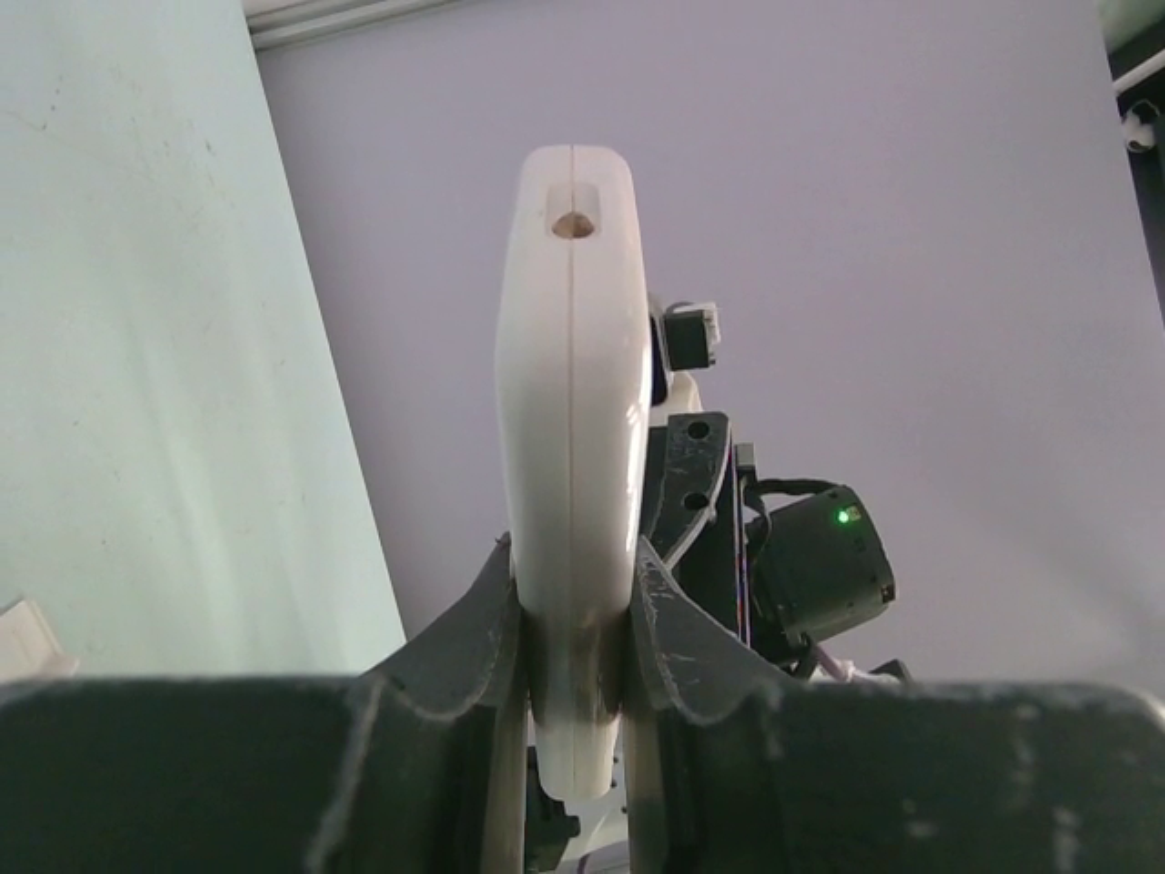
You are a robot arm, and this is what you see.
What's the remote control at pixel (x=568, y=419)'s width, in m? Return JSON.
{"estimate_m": 0.017}

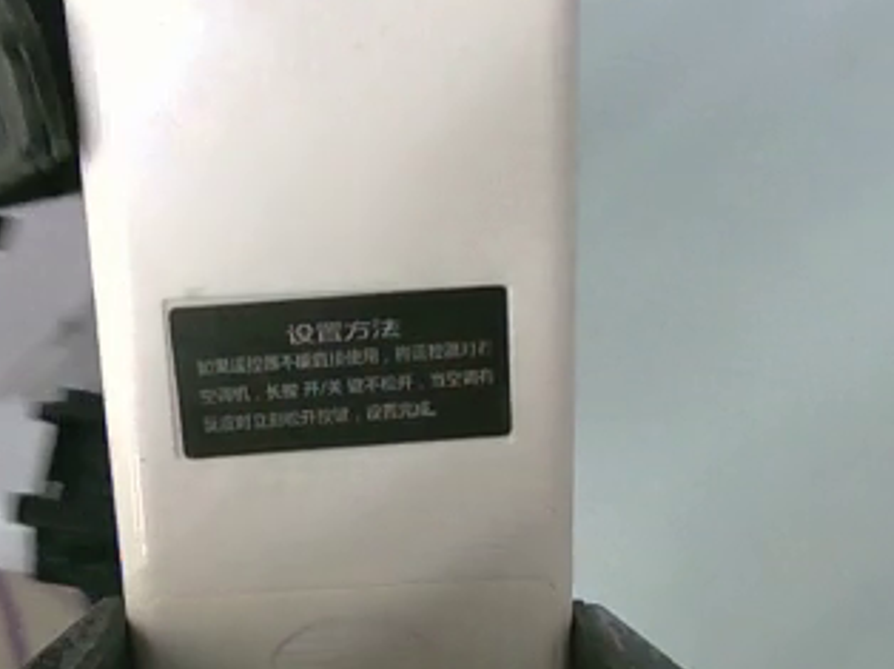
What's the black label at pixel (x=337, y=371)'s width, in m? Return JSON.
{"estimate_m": 0.016}

